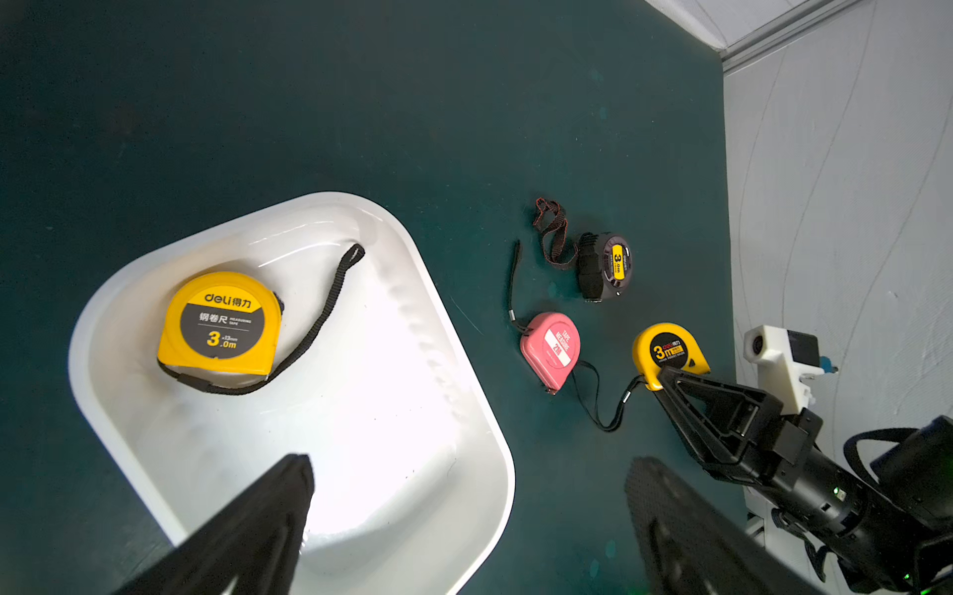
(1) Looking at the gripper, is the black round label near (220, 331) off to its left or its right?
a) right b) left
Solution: b) left
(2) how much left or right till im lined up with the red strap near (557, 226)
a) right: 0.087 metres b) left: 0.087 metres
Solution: a) right: 0.087 metres
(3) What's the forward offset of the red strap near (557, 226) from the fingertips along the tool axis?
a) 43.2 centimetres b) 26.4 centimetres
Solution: b) 26.4 centimetres
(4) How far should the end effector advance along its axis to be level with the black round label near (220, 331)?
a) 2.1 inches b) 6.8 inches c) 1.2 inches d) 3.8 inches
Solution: d) 3.8 inches
